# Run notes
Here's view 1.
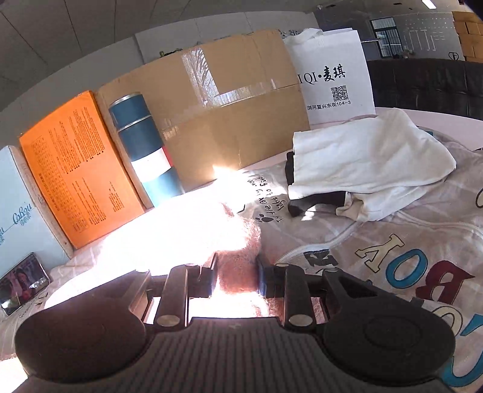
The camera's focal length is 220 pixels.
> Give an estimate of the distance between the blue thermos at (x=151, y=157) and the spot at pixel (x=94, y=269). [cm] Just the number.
19.6
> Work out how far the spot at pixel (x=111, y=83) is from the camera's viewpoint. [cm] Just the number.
34.4
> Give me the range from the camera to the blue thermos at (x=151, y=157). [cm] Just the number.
34.5
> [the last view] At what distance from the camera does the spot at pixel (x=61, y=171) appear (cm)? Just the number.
35.4
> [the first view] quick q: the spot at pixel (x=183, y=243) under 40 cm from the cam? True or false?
True
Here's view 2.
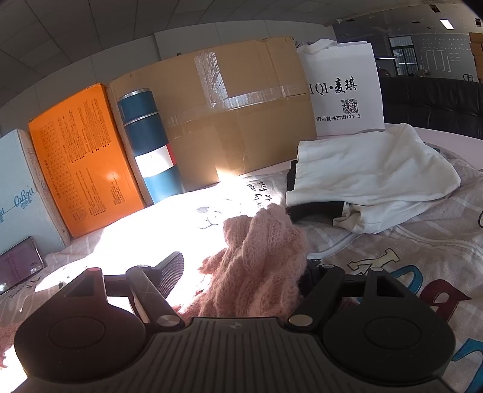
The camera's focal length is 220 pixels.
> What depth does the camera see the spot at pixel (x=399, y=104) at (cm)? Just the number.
114.8
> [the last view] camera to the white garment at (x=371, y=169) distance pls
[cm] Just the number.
28.9
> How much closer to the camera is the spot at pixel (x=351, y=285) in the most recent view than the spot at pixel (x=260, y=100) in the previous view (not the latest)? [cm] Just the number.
35.8
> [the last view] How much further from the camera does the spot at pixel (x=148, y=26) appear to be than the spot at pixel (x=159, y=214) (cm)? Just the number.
229.5
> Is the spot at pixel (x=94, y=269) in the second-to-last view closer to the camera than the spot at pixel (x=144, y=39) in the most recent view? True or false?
True
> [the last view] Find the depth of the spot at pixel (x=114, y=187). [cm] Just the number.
41.3
